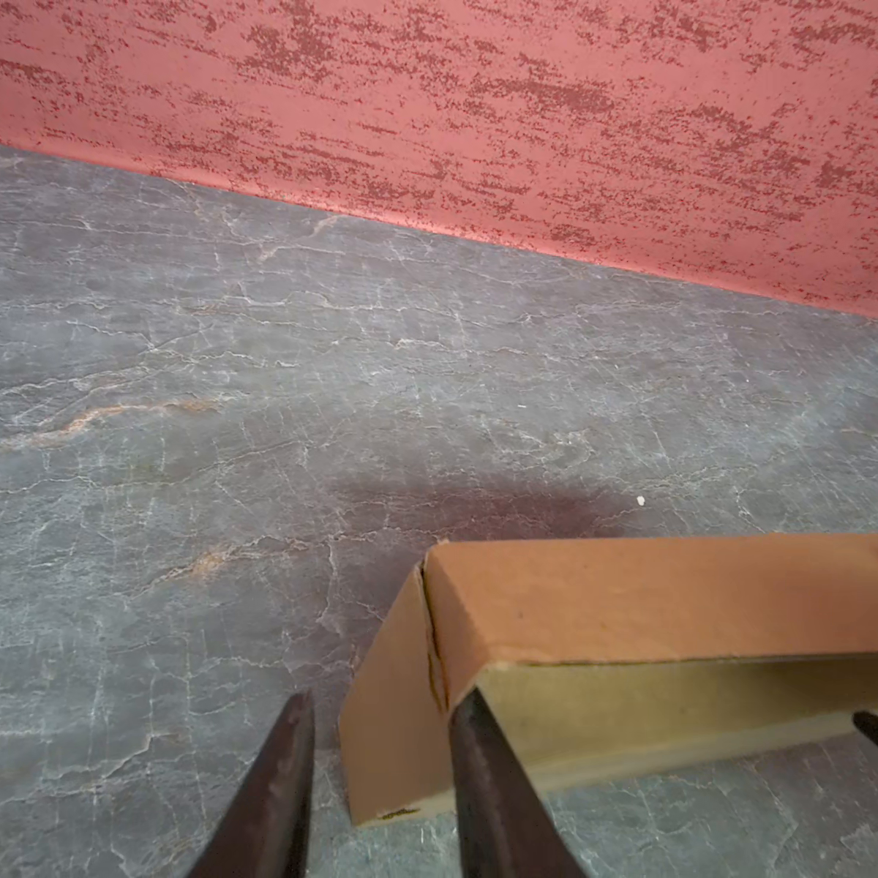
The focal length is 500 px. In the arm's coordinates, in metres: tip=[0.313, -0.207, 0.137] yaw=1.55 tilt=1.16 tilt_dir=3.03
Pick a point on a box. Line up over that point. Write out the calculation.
Box: at (644, 656)
Where the gripper would land: (311, 799)
Offset right in the picture ≈ 0.044 m
Offset up in the picture ≈ 0.007 m
Picture right, in the arm's axes = (cos(yaw), sin(yaw)) = (cos(1.55), sin(1.55)) = (0.021, 1.000)
Picture up, in the arm's axes = (-sin(yaw), cos(yaw)) = (-1.000, 0.021)
Move = offset right × picture right + offset up × picture up = 0.044 × (0.021, 1.000) + 0.007 × (-1.000, 0.021) = (-0.006, 0.044) m
Goal = tip + move = (0.313, -0.207) + (-0.006, 0.044) = (0.307, -0.163) m
Distance to move = √((-0.006)² + 0.044²) = 0.044 m
Already lined up (within 0.02 m)? 0.044 ≥ 0.02, so no
